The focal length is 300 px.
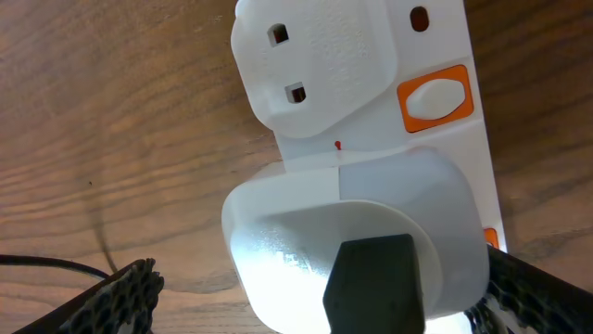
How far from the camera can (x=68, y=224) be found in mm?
191

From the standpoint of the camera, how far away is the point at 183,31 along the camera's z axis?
13.0 centimetres

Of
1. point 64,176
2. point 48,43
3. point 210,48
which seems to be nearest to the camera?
point 210,48

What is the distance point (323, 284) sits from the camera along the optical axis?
0.078 meters

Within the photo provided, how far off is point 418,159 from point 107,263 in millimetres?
201

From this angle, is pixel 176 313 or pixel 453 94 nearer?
pixel 453 94

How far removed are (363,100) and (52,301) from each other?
26.9cm

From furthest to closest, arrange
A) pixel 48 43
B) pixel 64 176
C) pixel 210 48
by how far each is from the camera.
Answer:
pixel 64 176 → pixel 48 43 → pixel 210 48

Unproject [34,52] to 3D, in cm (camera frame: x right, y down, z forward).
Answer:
(-13.6, -5.9, 15.7)

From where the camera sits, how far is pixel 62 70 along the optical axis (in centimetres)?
15.5

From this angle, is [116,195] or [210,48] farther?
[116,195]

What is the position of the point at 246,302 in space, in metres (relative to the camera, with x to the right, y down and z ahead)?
(-0.026, 0.076, 0.167)

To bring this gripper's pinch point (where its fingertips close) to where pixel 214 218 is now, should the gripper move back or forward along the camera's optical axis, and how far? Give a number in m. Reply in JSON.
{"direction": "forward", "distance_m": 0.061}

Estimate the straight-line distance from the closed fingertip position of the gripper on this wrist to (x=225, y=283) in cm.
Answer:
8.7

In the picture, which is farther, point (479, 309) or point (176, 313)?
point (176, 313)

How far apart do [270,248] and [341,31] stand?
0.065 m

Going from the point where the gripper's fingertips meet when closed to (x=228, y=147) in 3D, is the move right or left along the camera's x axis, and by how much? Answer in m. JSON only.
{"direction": "left", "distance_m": 0.030}

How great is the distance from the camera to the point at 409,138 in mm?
92

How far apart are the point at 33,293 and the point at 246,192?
0.816 feet

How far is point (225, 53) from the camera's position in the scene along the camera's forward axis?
5.02 inches

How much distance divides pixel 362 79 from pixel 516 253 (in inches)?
3.75

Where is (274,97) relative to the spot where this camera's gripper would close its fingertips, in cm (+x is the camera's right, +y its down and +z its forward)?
(-0.6, -5.7, 0.3)

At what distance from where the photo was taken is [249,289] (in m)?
0.091

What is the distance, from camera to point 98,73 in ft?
0.489

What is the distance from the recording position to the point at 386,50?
0.086 m

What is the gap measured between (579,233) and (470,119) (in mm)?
67

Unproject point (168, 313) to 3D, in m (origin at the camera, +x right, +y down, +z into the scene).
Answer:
(-0.079, 0.093, 0.188)
